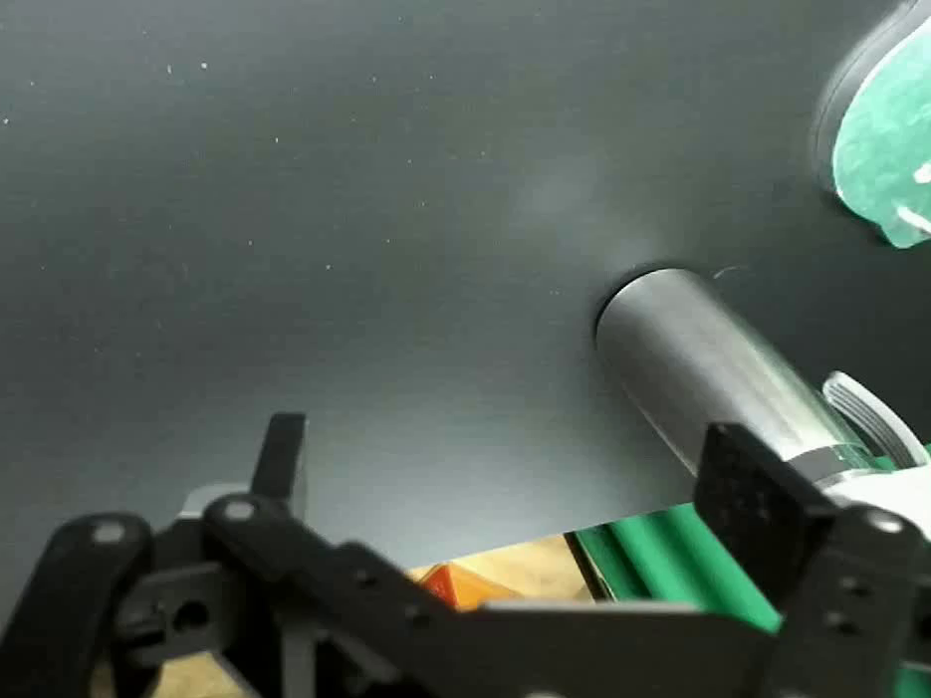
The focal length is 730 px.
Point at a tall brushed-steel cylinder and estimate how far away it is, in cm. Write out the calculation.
Location: (699, 369)
Endpoints: (672, 449), (774, 350)
Size in the image = sqrt((774 - 672)**2 + (449 - 350)**2) = 142 px
Real size ~ 8.7 cm
Distance from the camera = focal length * real size / size in the image = 730 * 8.7 / 142 = 44.7 cm
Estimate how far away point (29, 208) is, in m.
0.455
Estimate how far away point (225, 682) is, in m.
2.069
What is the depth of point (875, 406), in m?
0.456
